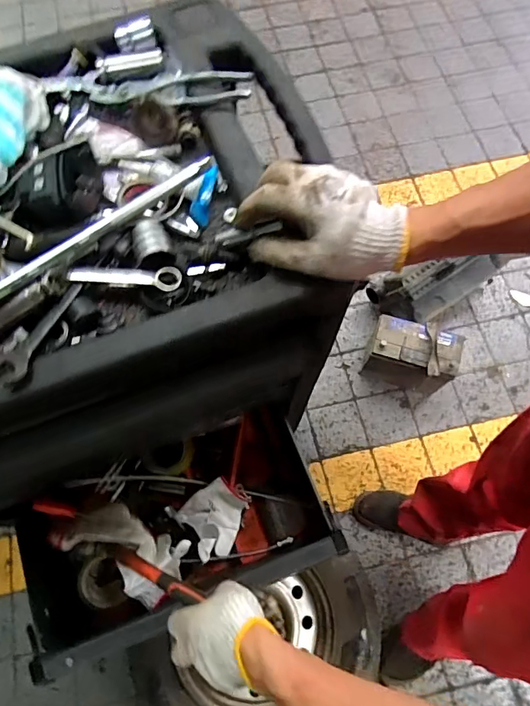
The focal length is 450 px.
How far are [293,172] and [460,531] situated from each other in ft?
3.267

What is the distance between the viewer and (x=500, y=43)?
1955mm

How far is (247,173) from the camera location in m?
0.498

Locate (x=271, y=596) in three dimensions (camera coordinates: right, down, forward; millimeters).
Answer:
(14, 596, 1103)

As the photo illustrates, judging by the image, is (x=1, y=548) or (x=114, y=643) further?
(x=1, y=548)

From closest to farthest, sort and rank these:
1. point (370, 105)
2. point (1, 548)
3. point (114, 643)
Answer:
point (114, 643), point (1, 548), point (370, 105)

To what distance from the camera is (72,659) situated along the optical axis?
2.413ft

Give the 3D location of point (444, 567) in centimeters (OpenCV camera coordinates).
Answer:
(48.8, 59.1, 126.0)

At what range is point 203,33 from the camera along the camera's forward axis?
0.577 meters

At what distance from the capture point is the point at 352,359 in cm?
146.1

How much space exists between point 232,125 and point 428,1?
2149 millimetres

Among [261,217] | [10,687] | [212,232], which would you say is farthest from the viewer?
[10,687]

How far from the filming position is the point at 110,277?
0.459m

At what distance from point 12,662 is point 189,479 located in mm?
786

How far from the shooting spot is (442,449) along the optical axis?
1.366 meters

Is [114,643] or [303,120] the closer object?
[303,120]

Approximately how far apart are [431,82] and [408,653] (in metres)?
2.031

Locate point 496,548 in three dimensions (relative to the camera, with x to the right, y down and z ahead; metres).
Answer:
(0.632, 0.539, 1.267)

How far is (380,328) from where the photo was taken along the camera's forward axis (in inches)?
50.07

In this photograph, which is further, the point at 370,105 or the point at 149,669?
the point at 370,105

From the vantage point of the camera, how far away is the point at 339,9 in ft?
6.779

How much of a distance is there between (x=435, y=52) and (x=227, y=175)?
6.471 ft

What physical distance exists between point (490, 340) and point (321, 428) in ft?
2.072
